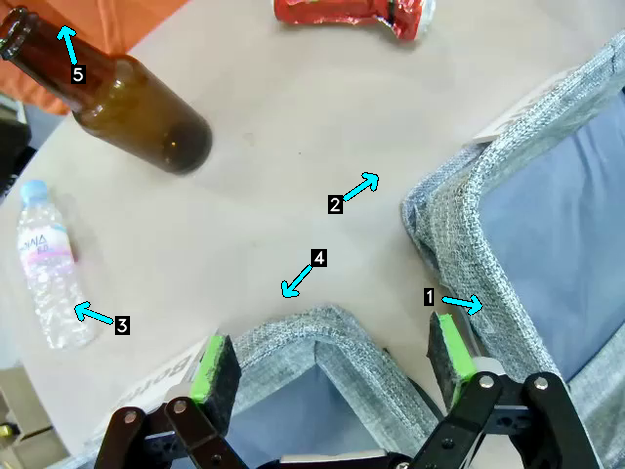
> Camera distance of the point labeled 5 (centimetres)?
About 25.2 cm.
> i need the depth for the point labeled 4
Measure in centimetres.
About 25.4 cm.
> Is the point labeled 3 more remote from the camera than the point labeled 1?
Yes.
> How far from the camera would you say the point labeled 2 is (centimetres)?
About 25.0 cm.
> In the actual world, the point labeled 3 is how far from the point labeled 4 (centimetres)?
About 20.9 cm.
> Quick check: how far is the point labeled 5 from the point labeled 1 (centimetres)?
About 42.9 cm.
